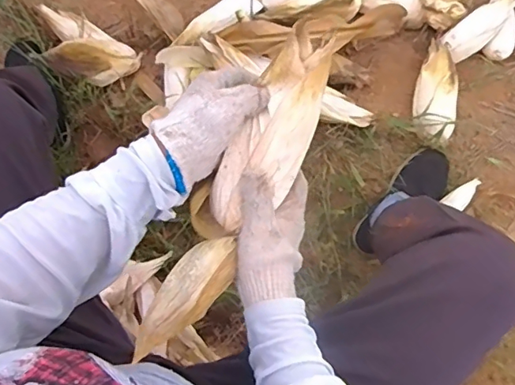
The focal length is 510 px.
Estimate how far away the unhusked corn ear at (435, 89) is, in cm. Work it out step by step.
Edge pixels: (438, 41), (431, 136)
True size ≈ 18.4 cm
Size in pixels = sqrt((438 - 431)^2 + (136 - 41)^2) = 95 px
Depth = focal length * true size / size in pixels = 510 * 18.4 / 95 = 98.8 cm
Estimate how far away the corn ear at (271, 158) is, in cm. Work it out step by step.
Edge pixels: (326, 43), (148, 354)
True size ≈ 34.2 cm
Size in pixels = sqrt((326 - 148)^2 + (354 - 43)^2) = 358 px
Depth = focal length * true size / size in pixels = 510 * 34.2 / 358 = 48.7 cm
